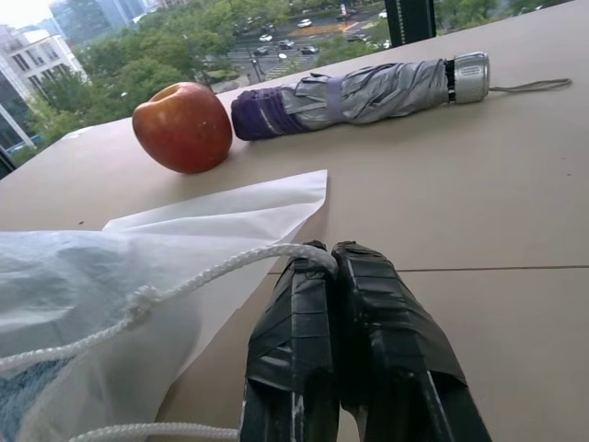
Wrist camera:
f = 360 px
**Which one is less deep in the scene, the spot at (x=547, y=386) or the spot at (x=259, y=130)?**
the spot at (x=547, y=386)

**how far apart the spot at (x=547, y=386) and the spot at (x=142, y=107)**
34.5 centimeters

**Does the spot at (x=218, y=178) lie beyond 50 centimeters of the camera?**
no

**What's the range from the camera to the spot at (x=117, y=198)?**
37.9 centimeters

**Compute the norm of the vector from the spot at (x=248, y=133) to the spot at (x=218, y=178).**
5.5 centimeters

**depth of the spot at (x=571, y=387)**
11.9 centimeters

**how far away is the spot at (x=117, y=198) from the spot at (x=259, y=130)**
16.8 centimeters

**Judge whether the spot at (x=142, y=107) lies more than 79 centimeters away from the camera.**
no

